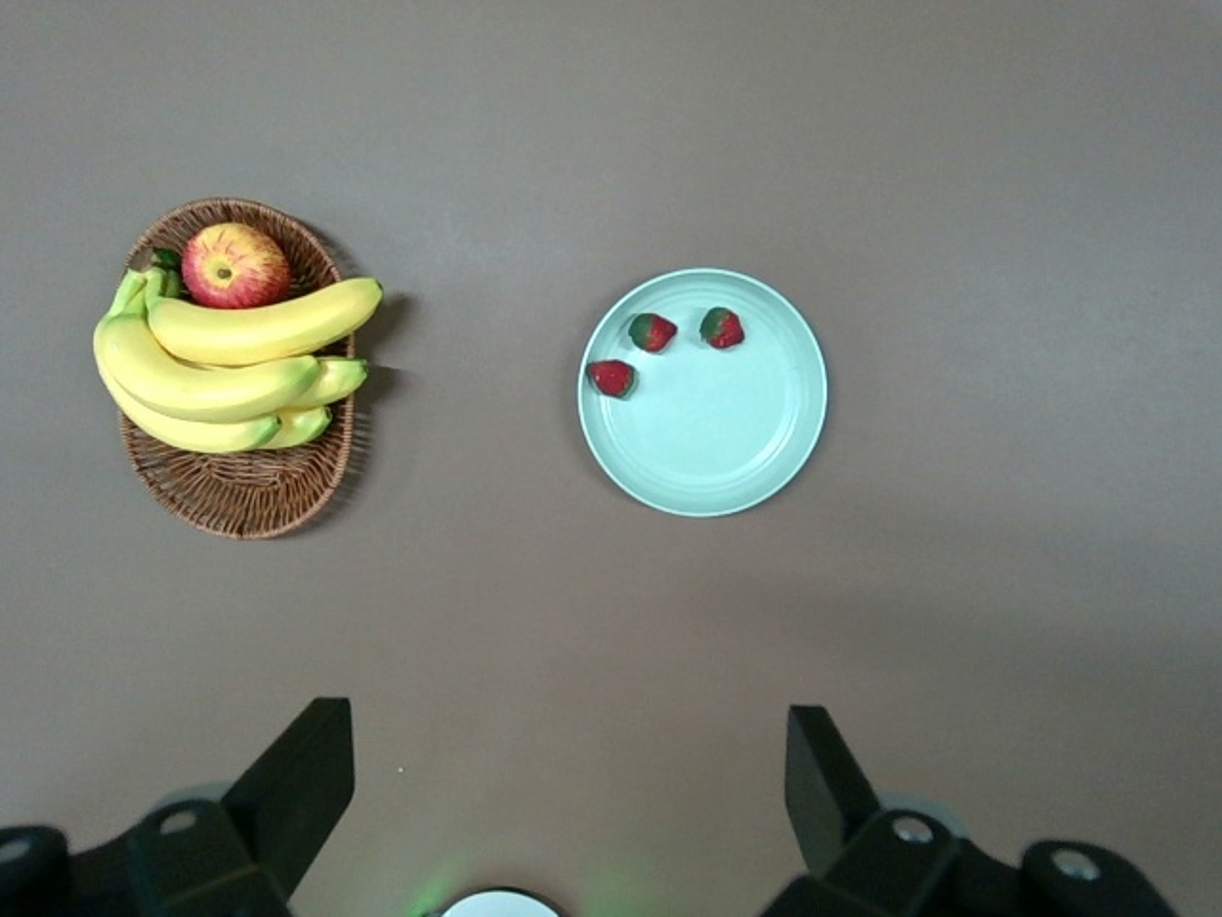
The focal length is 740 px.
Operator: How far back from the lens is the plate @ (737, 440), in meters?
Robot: Roughly 0.615 meters.
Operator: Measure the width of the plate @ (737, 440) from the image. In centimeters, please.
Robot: Approximately 20.0 centimeters.
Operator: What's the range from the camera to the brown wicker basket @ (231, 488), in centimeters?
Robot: 64.7 centimeters, roughly.
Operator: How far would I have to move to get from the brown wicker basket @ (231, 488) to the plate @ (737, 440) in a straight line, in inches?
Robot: Close to 17.4 inches.
